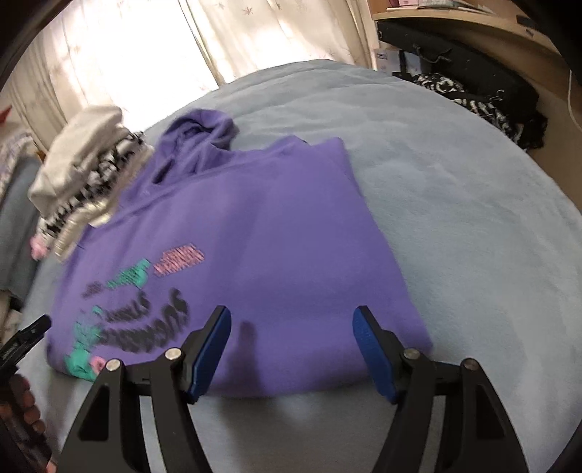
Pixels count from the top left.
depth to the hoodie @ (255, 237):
0.169m
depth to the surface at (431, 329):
0.105m
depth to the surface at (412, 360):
0.065m
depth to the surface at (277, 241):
0.161m
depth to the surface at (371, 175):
0.201m
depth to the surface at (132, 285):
0.167m
